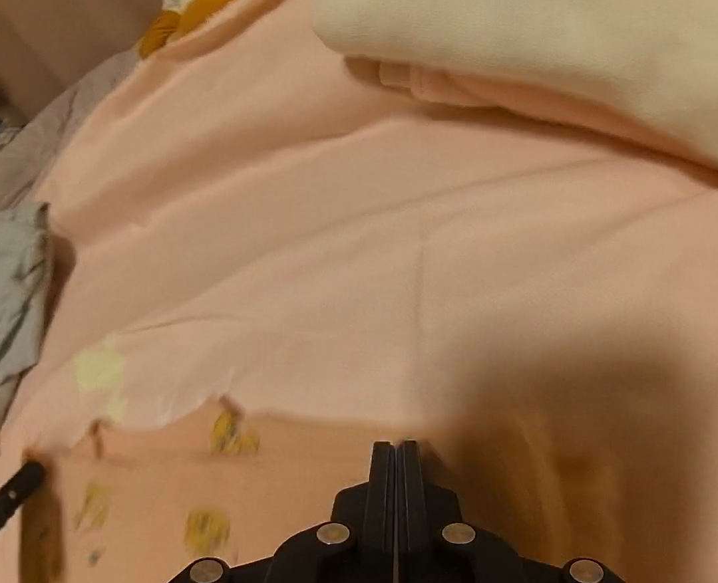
Operator: How far off is the spot at 442,268 from whoever took this picture? Measure in centimeters.
Robot: Approximately 14.1 cm.
Operator: How far off is the spot at 599,383 from whoever took this picture? Measure in centimeters.
Robot: Approximately 9.5 cm.
Operator: How far off is the spot at 609,234 from whoever took this picture? Measure in centimeters.
Robot: Approximately 11.8 cm.
Operator: How far off is the spot at 237,396 from whoever took this picture? Measure in centimeters.
Robot: Approximately 15.0 cm.
